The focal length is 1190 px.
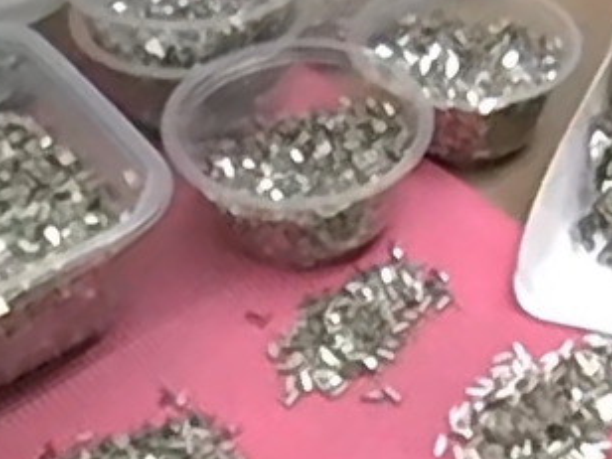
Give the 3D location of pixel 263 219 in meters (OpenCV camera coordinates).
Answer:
(-0.017, -0.004, 0.529)

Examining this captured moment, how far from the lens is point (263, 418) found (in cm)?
49.9

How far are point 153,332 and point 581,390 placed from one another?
0.186m

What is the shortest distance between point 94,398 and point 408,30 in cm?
25.7

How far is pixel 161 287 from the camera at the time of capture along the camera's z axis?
1.818ft

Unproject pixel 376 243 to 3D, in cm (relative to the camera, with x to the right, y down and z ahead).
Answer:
(3.4, 0.6, 56.4)

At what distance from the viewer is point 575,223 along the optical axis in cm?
55.6

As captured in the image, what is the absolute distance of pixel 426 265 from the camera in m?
0.550

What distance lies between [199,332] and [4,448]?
0.291 ft

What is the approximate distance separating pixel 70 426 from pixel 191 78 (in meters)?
0.168

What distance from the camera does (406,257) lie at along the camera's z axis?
0.555 meters

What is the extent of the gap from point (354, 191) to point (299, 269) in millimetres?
51

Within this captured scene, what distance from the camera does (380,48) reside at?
62.1 cm

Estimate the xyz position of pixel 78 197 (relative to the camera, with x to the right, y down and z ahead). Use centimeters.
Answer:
(-9.6, -1.4, 54.4)

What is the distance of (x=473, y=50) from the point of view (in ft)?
2.094

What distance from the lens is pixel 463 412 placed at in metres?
0.488

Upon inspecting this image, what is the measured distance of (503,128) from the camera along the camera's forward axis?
1.935 feet
